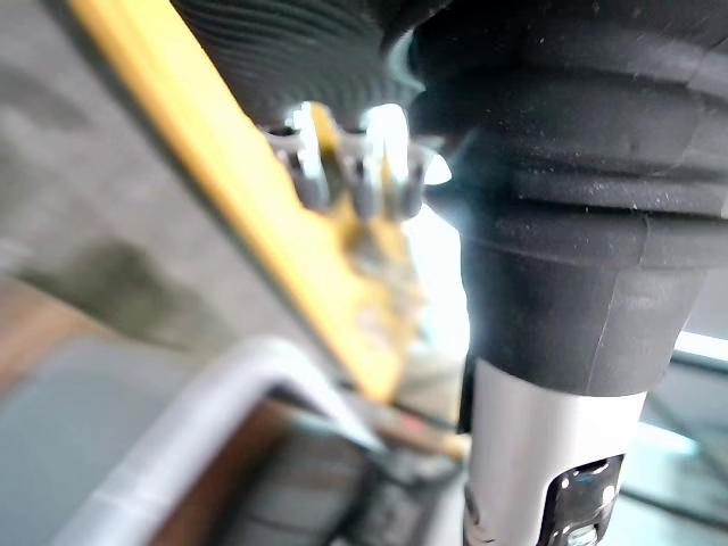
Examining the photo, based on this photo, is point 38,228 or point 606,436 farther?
point 38,228

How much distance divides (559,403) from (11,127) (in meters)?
0.674

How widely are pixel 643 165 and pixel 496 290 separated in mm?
33

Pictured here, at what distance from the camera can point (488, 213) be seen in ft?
0.220

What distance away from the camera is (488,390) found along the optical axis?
0.106 m

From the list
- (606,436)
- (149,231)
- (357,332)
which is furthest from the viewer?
(357,332)

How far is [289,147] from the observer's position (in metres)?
0.157

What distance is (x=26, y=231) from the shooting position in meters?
0.477

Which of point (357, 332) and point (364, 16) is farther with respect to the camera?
point (357, 332)

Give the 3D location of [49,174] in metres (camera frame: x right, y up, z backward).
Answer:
(-0.461, 0.154, -0.487)

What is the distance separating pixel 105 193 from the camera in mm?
550

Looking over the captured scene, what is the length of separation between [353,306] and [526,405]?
748 millimetres

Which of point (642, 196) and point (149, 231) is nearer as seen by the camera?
point (642, 196)

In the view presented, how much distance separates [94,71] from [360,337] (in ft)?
2.314

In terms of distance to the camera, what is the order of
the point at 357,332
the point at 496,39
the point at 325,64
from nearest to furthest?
the point at 496,39 < the point at 325,64 < the point at 357,332

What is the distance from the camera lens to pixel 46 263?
0.502 m

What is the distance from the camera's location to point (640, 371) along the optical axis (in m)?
0.085

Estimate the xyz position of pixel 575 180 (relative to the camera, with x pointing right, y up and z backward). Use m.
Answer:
(0.034, 0.018, -0.059)

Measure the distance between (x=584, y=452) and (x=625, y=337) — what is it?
5.7 cm

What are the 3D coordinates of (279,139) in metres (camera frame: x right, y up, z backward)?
(-0.042, 0.063, -0.150)

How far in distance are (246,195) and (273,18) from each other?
0.513 m

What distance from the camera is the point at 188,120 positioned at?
1.481 feet

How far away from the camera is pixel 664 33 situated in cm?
4.6
